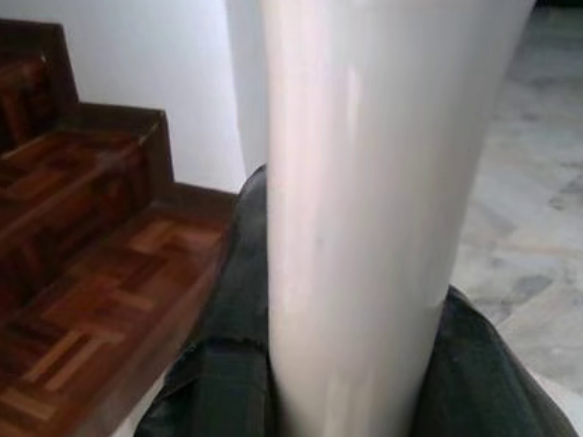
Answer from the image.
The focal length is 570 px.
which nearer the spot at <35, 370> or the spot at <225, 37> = spot at <35, 370>
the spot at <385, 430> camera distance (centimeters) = 7.2
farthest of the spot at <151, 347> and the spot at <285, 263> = spot at <151, 347>
